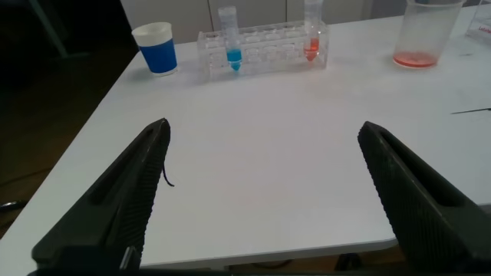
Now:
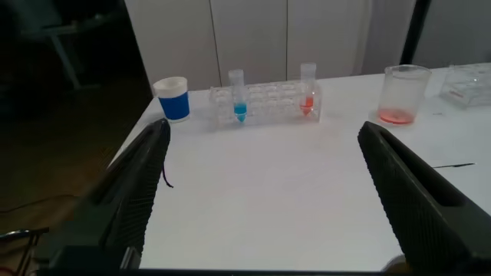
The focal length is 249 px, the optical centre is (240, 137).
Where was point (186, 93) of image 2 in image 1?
[171, 41]
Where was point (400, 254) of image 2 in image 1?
hidden
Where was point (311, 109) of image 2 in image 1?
[316, 53]
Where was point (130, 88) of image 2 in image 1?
[120, 55]
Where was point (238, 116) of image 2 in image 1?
[232, 64]
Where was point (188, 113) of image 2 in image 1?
[175, 65]
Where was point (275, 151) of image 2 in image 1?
[276, 101]
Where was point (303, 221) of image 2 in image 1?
[310, 177]
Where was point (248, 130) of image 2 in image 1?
[243, 81]
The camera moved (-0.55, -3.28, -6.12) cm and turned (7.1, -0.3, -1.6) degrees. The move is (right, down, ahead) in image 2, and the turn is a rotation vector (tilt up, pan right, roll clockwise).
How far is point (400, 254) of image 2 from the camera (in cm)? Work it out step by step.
Same point in image 1: hidden, so can't triangulate
Depth ≈ 28.8 cm
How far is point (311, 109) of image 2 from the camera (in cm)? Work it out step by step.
Same point in image 1: (316, 53)
Lens distortion: small
With the camera's turn undone = (316, 53) rotated by (-7.1, 0.3, 1.6) degrees = (317, 88)
Shift in y = 88 − 109 = -21 px
Pixels from centre = 88 − 137 = -49 px
Depth = (focal length × move down − pixels from centre × move ahead) / shift = (249 × (-3.28) − (-49) × (-6.12)) / (-21) = (-816.72 − 299.88) / (-21) = -1116.6 / (-21) = 53.2 cm
